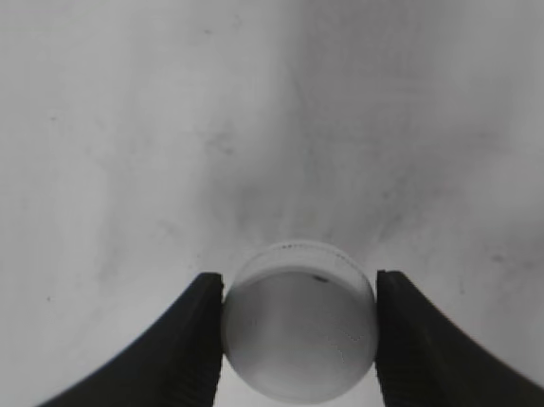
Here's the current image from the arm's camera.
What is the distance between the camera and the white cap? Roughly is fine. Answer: It's roughly 0.11 m from the lens.
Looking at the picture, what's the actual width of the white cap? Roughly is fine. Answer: My estimate is 0.04 m.
